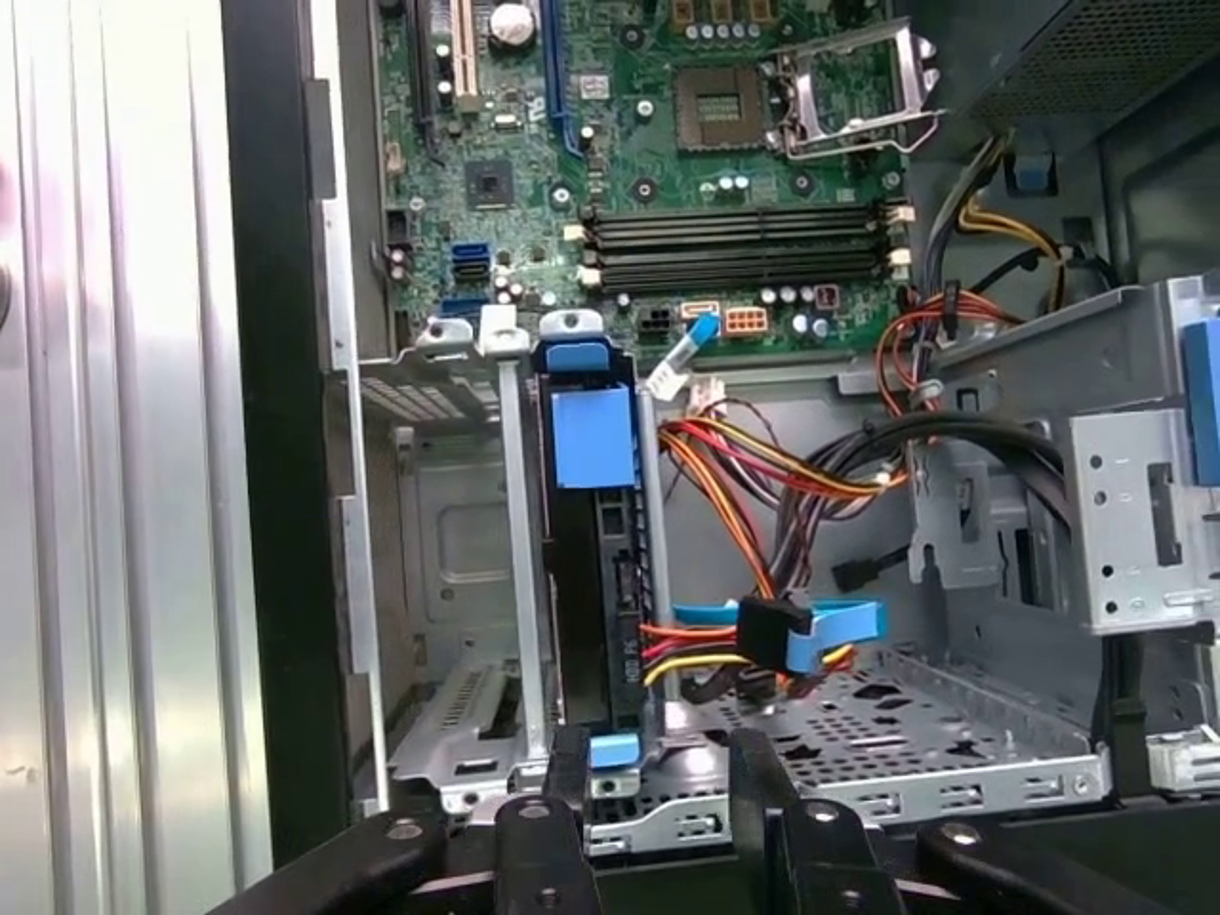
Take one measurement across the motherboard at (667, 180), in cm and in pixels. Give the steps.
Real span ≈ 24.5 cm
Edges: (386, 180), (902, 180)
Span in pixels = 902 − 386 = 516 px
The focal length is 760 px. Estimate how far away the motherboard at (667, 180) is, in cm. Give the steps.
Depth = focal length × real span / span in pixels = 760 × 24.5 / 516 = 36.1 cm
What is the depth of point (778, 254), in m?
0.35
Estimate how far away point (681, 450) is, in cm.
30.0
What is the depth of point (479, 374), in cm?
23.9
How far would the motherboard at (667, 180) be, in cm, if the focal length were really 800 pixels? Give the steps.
Depth = focal length × real span / span in pixels = 800 × 24.5 / 516 = 38.0 cm
